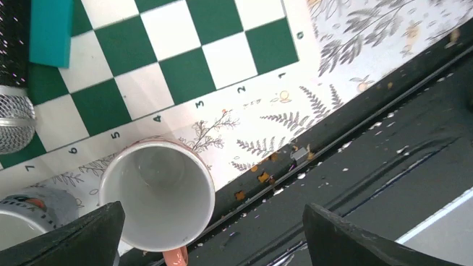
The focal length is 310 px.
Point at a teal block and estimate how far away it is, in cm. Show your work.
Position in the image: (59, 12)
Edges: (30, 29), (70, 31)
Size in pixels = √((70 − 30)² + (31 − 29)²) = 40 px
Real size ≈ 2.7 cm
Depth = focal length × real size / size in pixels = 310 × 2.7 / 40 = 20.9 cm
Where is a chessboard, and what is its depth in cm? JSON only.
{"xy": [181, 55], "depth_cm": 24.8}
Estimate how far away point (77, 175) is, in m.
0.260
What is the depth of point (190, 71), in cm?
25.2
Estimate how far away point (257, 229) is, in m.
0.295
